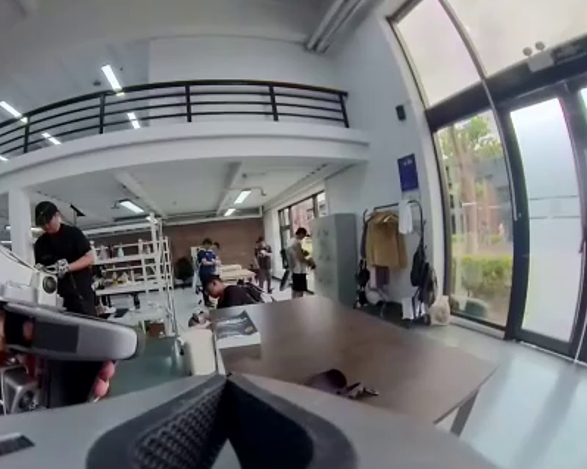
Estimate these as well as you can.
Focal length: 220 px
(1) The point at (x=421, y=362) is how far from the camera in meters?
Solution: 0.69 meters
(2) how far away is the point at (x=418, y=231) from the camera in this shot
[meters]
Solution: 3.01 meters
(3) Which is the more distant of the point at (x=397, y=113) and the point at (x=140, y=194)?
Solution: The point at (x=140, y=194)
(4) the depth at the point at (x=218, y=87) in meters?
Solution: 3.22 meters
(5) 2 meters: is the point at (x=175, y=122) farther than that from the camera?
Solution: Yes
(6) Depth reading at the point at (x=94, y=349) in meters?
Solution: 0.09 meters
